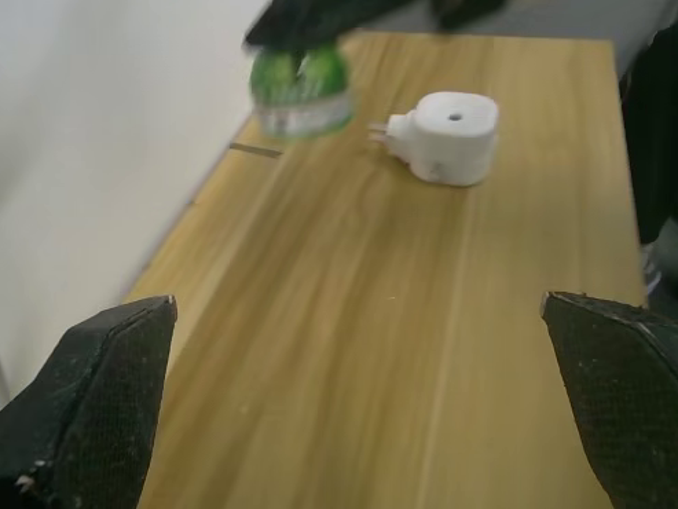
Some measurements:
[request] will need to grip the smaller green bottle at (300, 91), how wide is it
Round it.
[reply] I'd say 4 cm.
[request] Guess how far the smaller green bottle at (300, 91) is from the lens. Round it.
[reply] I'd estimate 22 cm.
